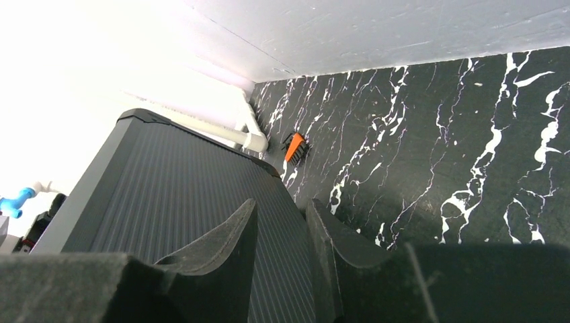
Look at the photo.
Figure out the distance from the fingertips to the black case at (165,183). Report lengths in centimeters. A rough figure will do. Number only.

14

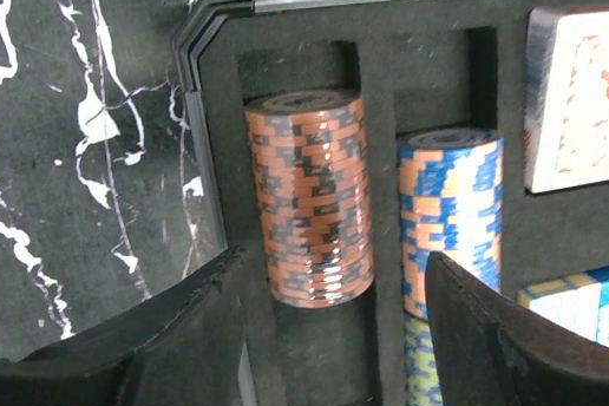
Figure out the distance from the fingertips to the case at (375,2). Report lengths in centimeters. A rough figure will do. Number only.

8

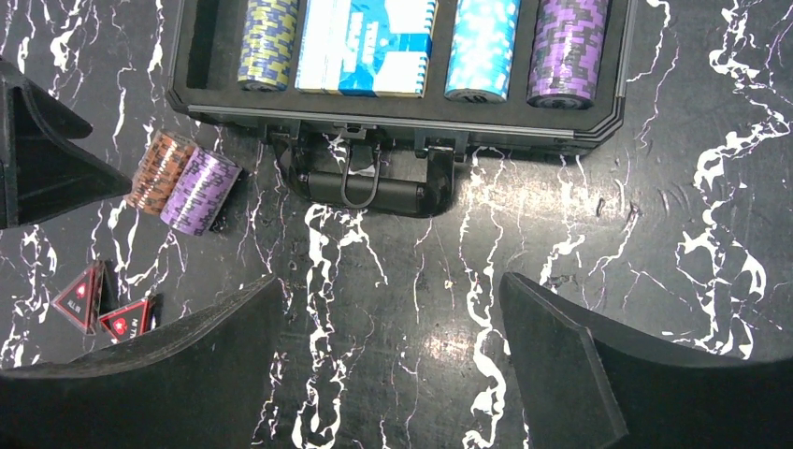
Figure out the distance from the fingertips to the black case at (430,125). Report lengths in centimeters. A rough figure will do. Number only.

15

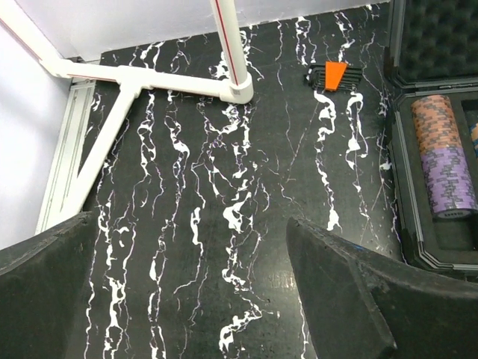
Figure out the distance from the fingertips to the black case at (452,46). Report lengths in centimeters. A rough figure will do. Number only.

42

